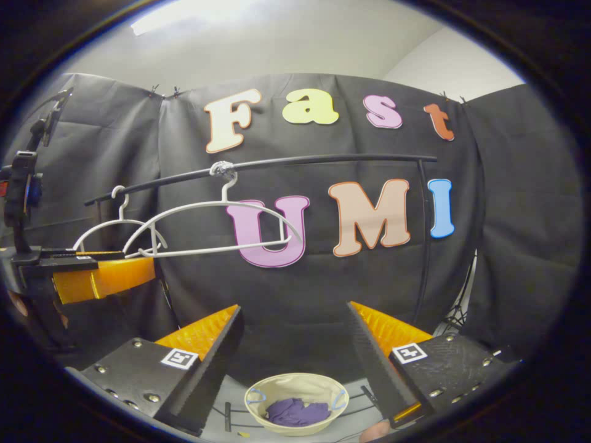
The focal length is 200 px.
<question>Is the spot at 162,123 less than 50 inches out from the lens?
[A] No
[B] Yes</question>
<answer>[B]</answer>
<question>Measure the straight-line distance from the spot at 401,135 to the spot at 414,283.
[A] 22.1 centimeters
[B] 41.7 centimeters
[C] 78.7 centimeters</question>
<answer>[C]</answer>
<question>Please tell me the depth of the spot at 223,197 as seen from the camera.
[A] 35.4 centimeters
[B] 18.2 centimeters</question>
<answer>[A]</answer>
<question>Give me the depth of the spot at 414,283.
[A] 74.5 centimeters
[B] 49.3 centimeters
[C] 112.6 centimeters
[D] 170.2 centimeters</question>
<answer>[A]</answer>
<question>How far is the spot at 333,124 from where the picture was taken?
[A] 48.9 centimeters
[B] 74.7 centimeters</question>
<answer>[B]</answer>
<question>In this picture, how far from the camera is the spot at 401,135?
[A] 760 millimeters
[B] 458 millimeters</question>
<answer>[A]</answer>
